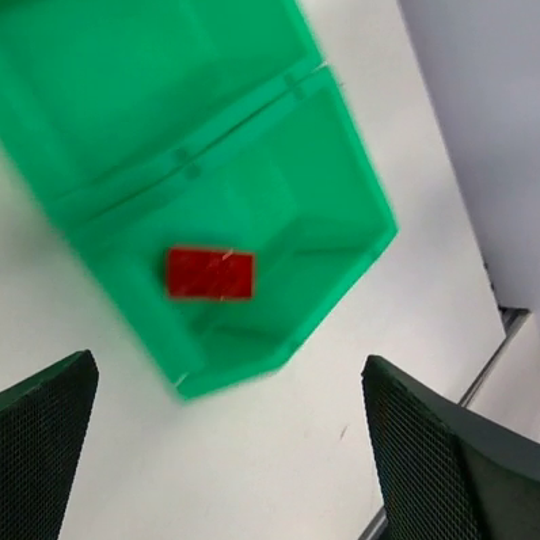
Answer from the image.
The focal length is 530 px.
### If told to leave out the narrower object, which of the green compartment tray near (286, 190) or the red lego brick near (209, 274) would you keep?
the green compartment tray

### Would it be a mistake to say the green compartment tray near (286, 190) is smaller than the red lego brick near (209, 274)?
yes

